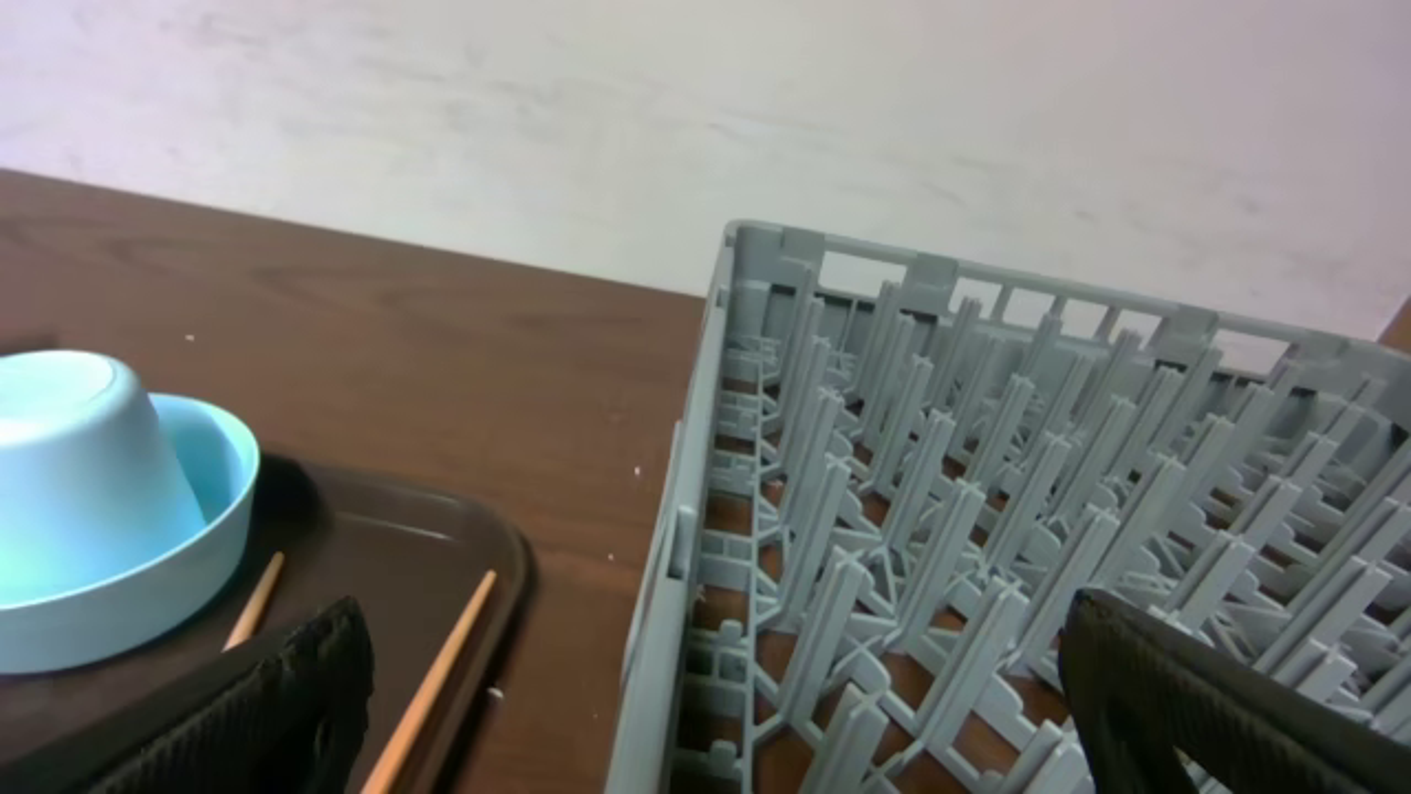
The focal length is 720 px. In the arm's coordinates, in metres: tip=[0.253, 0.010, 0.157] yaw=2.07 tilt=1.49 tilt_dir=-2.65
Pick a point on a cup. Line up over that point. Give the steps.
Cup: at (65, 477)
Where the gripper would land: below the picture
Offset right in the picture ≈ -0.193 m
Offset up in the picture ≈ 0.116 m
Picture right, in the arm's axes = (cos(yaw), sin(yaw)) = (cos(2.07), sin(2.07)) = (-0.479, 0.878)
Picture up, in the arm's axes = (-sin(yaw), cos(yaw)) = (-0.878, -0.479)
Move = offset right × picture right + offset up × picture up = -0.193 × (-0.479, 0.878) + 0.116 × (-0.878, -0.479) = (-0.009, -0.225) m
New position = tip + move = (0.253, 0.010) + (-0.009, -0.225) = (0.244, -0.215) m
Distance to move = √((-0.009)² + (-0.225)²) = 0.225 m
Lined up before moving (within 0.02 m)? 0.225 ≥ 0.02, so no
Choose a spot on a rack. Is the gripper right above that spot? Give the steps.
Rack: at (995, 550)
Where the gripper would land: below the picture
Offset right in the picture ≈ 0.166 m
Offset up in the picture ≈ 0.207 m
Picture right, in the arm's axes = (cos(yaw), sin(yaw)) = (cos(2.07), sin(2.07)) = (-0.479, 0.878)
Picture up, in the arm's axes = (-sin(yaw), cos(yaw)) = (-0.878, -0.479)
Move = offset right × picture right + offset up × picture up = 0.166 × (-0.479, 0.878) + 0.207 × (-0.878, -0.479) = (-0.261, 0.047) m
New position = tip + move = (0.253, 0.010) + (-0.261, 0.047) = (-0.008, 0.057) m
Distance to move = √((-0.261)² + 0.047²) = 0.265 m
Lined up (within 0.02 m)? 0.265 ≥ 0.02, so no
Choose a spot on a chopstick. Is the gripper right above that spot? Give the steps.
Chopstick: at (437, 678)
Where the gripper would land: below the picture
Offset right in the picture ≈ -0.076 m
Offset up in the picture ≈ 0.111 m
Picture right, in the arm's axes = (cos(yaw), sin(yaw)) = (cos(2.07), sin(2.07)) = (-0.479, 0.878)
Picture up, in the arm's axes = (-sin(yaw), cos(yaw)) = (-0.878, -0.479)
Move = offset right × picture right + offset up × picture up = -0.076 × (-0.479, 0.878) + 0.111 × (-0.878, -0.479) = (-0.061, -0.120) m
New position = tip + move = (0.253, 0.010) + (-0.061, -0.120) = (0.192, -0.110) m
Distance to move = √((-0.061)² + (-0.120)²) = 0.135 m
Lined up (within 0.02 m)? 0.135 ≥ 0.02, so no
